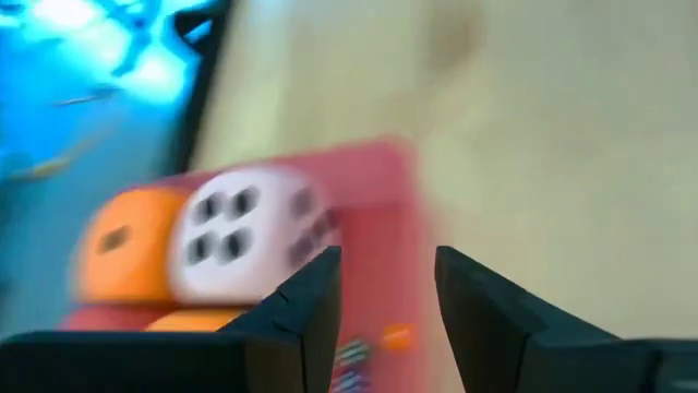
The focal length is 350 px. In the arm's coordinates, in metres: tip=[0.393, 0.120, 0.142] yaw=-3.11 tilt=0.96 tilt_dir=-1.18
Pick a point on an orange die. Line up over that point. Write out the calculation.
Orange die: at (121, 246)
Going straight down, the gripper lands at: (465, 328)
Error right in the picture: about -0.195 m
Error up in the picture: about 0.050 m
Picture right, in the arm's axes = (cos(yaw), sin(yaw)) = (cos(-3.11), sin(-3.11)) = (-1.000, -0.032)
Picture up, in the arm's axes = (-sin(yaw), cos(yaw)) = (0.032, -1.000)
Move = error right * picture right + error up * picture up = -0.195 * (-1.000, -0.032) + 0.050 * (0.032, -1.000) = (0.197, -0.044) m
Target = tip + move = (0.393, 0.120) + (0.197, -0.044) = (0.590, 0.076) m
Length of the move = sqrt(0.197^2 + (-0.044)^2) = 0.202 m
Lined up before moving (within 0.02 m)? 0.202 >= 0.02, so no
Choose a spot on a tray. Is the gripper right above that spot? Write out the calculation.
Tray: at (376, 207)
Going straight down, the gripper lands at: (465, 328)
Error right in the picture: about -0.049 m
Error up in the picture: about 0.088 m
Picture right, in the arm's axes = (cos(yaw), sin(yaw)) = (cos(-3.11), sin(-3.11)) = (-1.000, -0.032)
Picture up, in the arm's axes = (-sin(yaw), cos(yaw)) = (0.032, -1.000)
Move = error right * picture right + error up * picture up = -0.049 * (-1.000, -0.032) + 0.088 * (0.032, -1.000) = (0.052, -0.086) m
Target = tip + move = (0.393, 0.120) + (0.052, -0.086) = (0.445, 0.034) m
Length of the move = sqrt(0.052^2 + (-0.086)^2) = 0.100 m
Lined up (within 0.02 m)? 0.100 >= 0.02, so no
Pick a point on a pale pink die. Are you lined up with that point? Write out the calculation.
Pale pink die: at (231, 231)
Going straight down, the gripper lands at: (465, 328)
Error right in the picture: about -0.103 m
Error up in the picture: about 0.044 m
Picture right, in the arm's axes = (cos(yaw), sin(yaw)) = (cos(-3.11), sin(-3.11)) = (-1.000, -0.032)
Picture up, in the arm's axes = (-sin(yaw), cos(yaw)) = (0.032, -1.000)
Move = error right * picture right + error up * picture up = -0.103 * (-1.000, -0.032) + 0.044 * (0.032, -1.000) = (0.104, -0.041) m
Target = tip + move = (0.393, 0.120) + (0.104, -0.041) = (0.497, 0.079) m
Length of the move = sqrt(0.104^2 + (-0.041)^2) = 0.112 m
Lined up (within 0.02 m)? 0.112 >= 0.02, so no
